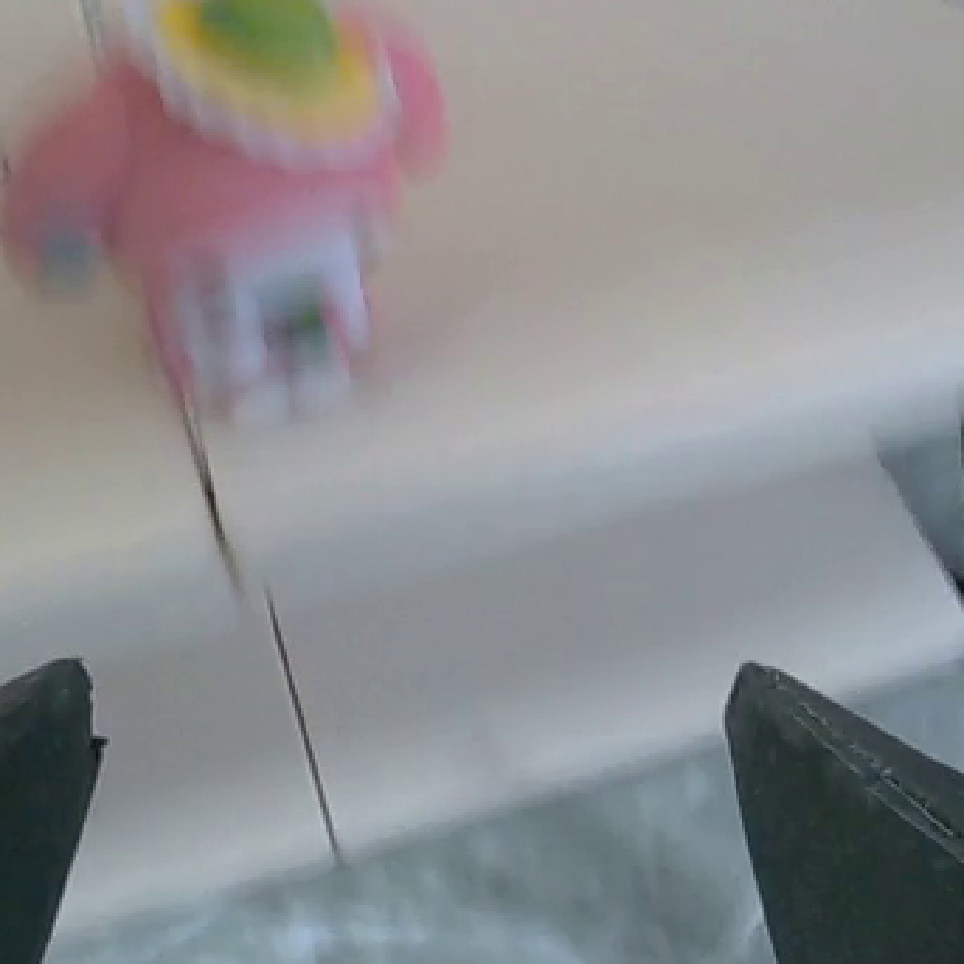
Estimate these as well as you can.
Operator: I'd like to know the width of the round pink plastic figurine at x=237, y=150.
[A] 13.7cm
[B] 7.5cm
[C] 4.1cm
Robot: [C]
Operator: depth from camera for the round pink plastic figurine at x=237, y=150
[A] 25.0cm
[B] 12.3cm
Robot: [B]
